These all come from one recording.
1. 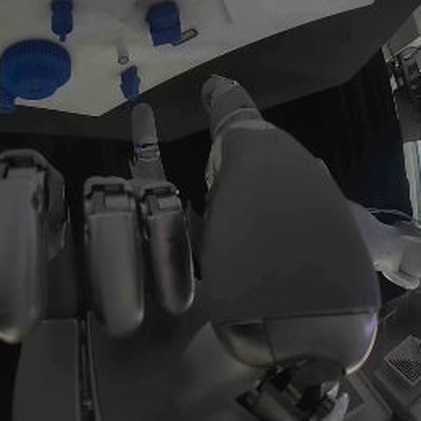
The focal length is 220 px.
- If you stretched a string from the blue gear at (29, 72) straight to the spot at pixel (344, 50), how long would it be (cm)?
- ~41.4 cm
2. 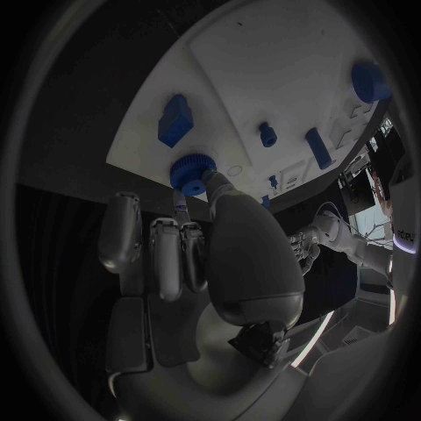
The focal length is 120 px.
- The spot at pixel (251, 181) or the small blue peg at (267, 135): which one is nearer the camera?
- the small blue peg at (267, 135)
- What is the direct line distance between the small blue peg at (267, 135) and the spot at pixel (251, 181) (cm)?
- ~13.1 cm
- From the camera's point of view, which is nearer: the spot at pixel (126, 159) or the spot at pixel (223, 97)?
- the spot at pixel (223, 97)
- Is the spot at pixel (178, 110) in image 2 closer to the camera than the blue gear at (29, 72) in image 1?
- yep
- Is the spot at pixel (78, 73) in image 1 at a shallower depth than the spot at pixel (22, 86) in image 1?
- nope
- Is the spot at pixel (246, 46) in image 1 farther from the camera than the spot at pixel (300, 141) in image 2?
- yep
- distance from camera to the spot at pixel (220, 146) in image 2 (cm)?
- ~12.0 cm
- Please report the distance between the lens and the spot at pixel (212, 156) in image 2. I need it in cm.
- ~13.1 cm
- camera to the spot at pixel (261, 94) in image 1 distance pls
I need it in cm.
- ~41.8 cm
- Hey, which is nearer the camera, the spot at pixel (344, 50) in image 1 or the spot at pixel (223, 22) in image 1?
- the spot at pixel (223, 22) in image 1
